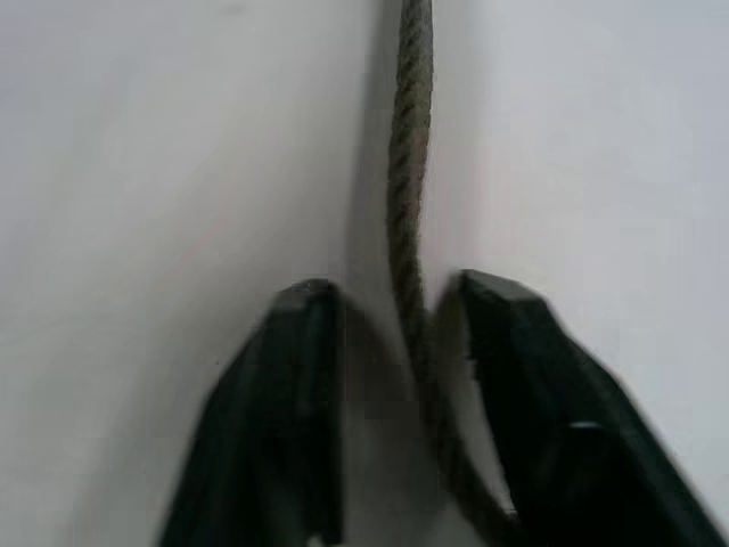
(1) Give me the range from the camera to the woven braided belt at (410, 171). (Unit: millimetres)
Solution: about 91 millimeters
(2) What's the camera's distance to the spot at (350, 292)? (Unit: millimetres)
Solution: about 96 millimeters
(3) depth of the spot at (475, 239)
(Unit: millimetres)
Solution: about 100 millimeters
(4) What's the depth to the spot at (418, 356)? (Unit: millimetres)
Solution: about 81 millimeters
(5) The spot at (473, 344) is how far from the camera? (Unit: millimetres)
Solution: about 81 millimeters
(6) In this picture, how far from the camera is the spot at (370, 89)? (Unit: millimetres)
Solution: about 112 millimeters
